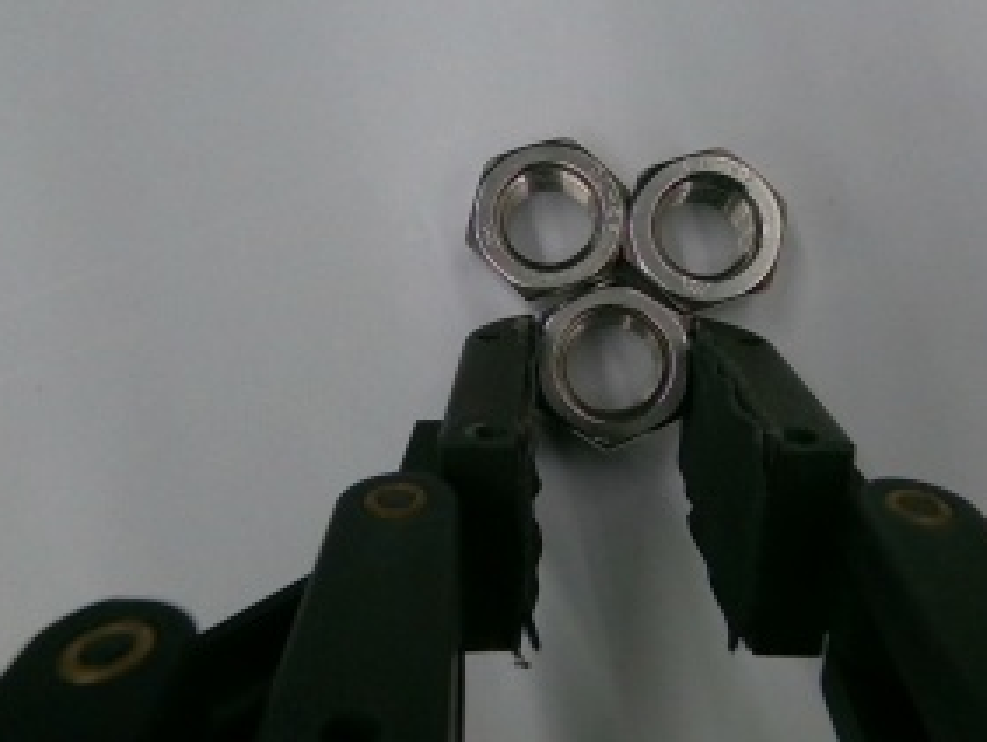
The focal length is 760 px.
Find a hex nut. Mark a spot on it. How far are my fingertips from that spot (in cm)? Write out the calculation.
Where the fingertips would meet: at (594, 366), depth ≈ 11.2 cm
Hex nut: at (614, 306), depth ≈ 9.0 cm
Ahead = object depth - fingertip depth = 9.0 - 11.2 = -2.2 cm
Right of the fingertips ≈ 0.1 cm
Down from the fingertips ≈ -0.8 cm
Total distance = sqrt(ahead^2 + right^2 + down^2) = sqrt((-2.2)^2 + 0.1^2 + (-0.8)^2) = 2.3 cm
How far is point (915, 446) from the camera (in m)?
0.112
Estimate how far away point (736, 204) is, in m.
0.112
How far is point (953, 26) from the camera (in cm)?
11.8
